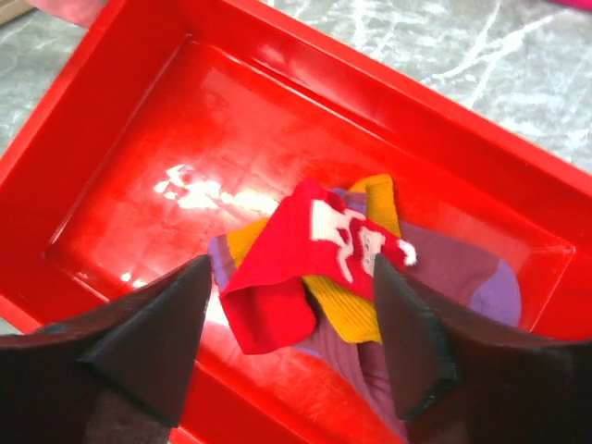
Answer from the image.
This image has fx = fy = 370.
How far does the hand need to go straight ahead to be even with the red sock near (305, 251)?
4.7 centimetres
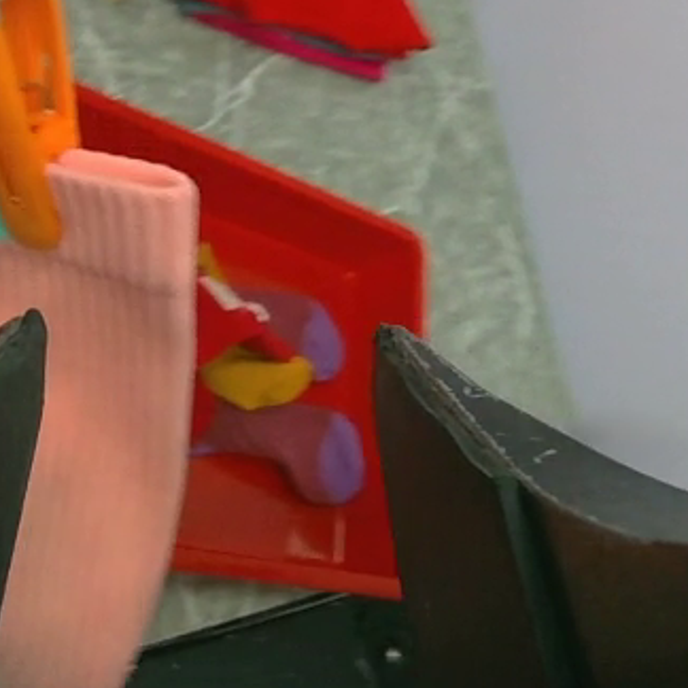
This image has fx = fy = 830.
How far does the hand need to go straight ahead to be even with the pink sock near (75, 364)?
2.9 centimetres
